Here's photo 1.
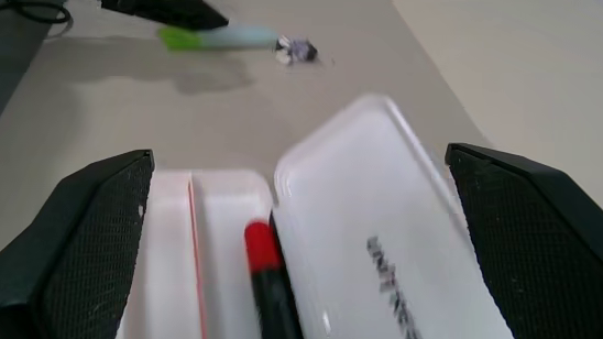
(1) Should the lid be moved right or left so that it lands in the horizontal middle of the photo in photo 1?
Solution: Left.
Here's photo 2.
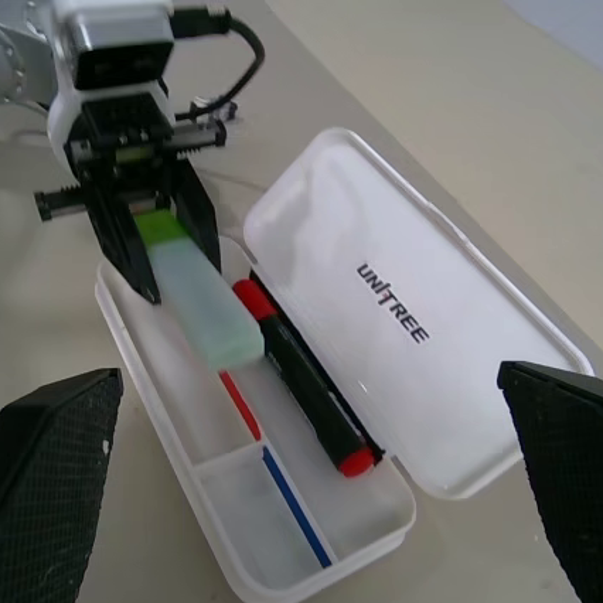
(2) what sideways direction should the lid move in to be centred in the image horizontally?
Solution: Left.
